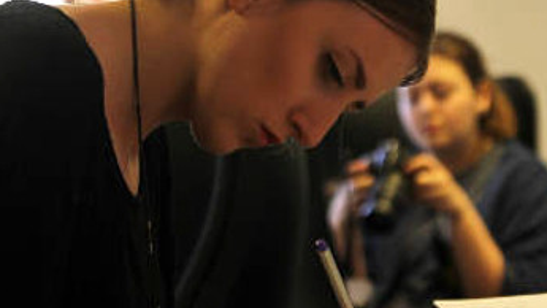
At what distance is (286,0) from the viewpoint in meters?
1.18

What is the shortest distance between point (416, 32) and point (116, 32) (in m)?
0.29

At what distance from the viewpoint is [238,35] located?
1.22m

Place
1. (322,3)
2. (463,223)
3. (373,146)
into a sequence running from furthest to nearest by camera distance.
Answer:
(373,146) → (463,223) → (322,3)

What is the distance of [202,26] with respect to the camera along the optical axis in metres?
1.24

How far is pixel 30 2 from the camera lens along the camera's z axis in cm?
105

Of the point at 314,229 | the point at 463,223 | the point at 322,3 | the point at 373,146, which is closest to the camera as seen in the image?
the point at 322,3

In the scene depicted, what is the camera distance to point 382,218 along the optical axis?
9.62 feet

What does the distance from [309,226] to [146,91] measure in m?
0.43

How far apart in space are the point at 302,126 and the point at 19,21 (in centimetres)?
32

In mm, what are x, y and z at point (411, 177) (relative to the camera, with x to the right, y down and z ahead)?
(312, 52, 2840)

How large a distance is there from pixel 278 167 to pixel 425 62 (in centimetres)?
27

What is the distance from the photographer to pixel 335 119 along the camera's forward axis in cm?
125

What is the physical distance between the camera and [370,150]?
3216 millimetres

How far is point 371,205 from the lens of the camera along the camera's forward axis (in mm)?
2952

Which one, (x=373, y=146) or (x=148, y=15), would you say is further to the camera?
(x=373, y=146)

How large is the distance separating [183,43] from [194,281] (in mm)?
359

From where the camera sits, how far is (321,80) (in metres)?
1.19

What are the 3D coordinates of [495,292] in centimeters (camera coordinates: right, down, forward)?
(48, 30, 271)

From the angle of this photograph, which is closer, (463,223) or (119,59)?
(119,59)

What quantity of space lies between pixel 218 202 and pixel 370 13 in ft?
1.30

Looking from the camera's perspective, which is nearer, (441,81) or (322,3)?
(322,3)

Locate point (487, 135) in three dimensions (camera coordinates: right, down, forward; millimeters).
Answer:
(512, -44, 3006)
